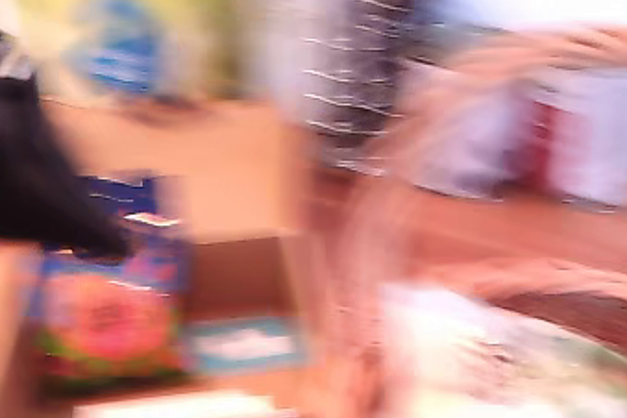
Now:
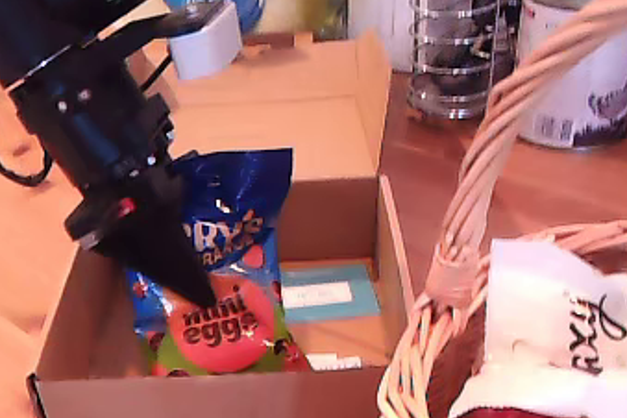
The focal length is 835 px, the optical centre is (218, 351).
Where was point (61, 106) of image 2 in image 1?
moved
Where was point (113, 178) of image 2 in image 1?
moved
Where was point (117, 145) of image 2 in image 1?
moved
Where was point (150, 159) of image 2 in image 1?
moved
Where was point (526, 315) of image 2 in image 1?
[435, 356]
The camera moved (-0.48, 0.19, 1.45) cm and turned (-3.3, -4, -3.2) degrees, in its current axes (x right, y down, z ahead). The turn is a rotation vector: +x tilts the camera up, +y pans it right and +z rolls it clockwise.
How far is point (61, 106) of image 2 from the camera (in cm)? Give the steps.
Match in image 1: it moved, so can't triangulate
Depth ~ 39.1 cm
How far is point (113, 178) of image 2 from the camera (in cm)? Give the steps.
Match in image 1: it moved, so can't triangulate
Depth ~ 41.3 cm
